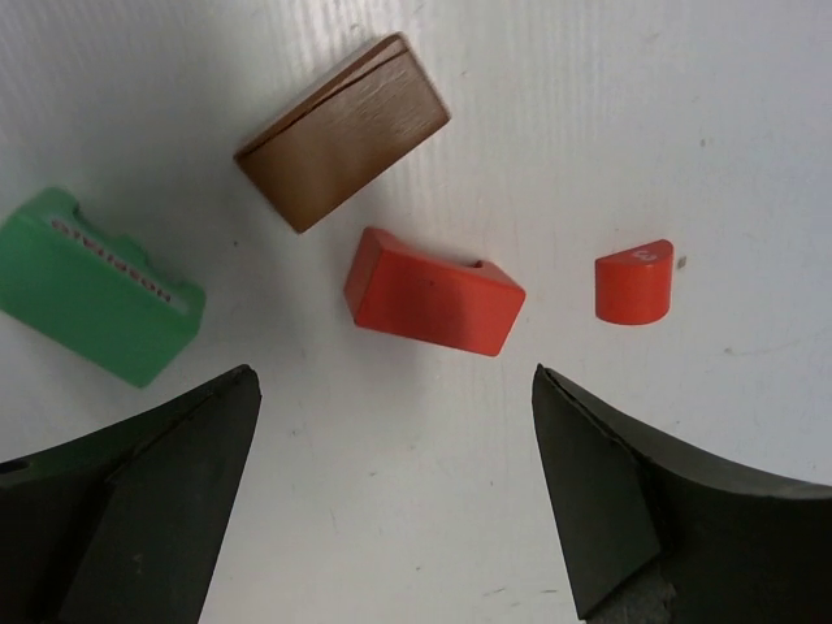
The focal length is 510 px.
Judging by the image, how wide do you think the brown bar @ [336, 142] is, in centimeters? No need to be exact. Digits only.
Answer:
3
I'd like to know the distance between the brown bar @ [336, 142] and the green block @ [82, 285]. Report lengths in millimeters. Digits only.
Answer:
85
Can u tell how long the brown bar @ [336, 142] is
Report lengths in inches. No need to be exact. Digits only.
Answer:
2
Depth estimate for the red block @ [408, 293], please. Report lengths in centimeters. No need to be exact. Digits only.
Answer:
18
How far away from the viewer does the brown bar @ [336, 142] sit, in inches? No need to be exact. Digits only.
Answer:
6
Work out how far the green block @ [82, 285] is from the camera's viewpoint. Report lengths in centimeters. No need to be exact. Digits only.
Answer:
15
